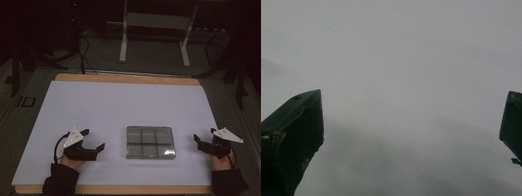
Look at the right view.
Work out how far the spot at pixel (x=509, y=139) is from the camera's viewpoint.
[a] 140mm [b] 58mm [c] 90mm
c
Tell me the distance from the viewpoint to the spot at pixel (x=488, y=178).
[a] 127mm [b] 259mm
a
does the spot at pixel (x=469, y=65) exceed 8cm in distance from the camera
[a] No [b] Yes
b
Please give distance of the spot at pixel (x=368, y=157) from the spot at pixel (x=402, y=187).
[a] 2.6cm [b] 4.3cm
a
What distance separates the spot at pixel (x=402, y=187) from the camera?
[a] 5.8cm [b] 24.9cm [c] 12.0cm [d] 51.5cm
c
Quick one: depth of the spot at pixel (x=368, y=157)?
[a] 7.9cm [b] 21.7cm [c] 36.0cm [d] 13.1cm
d
